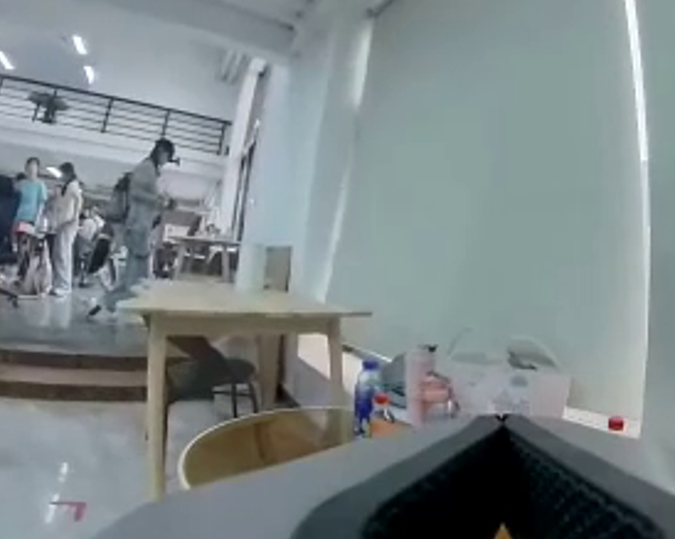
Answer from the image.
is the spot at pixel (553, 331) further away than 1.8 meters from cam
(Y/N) N
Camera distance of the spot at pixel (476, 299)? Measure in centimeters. 119.9 centimeters
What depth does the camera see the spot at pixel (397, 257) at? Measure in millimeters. 1676 millimeters
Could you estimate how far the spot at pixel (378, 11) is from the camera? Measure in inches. 84.0 inches
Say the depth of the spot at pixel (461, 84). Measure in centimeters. 130.7 centimeters
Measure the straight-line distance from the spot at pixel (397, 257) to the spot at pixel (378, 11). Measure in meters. 1.674 meters
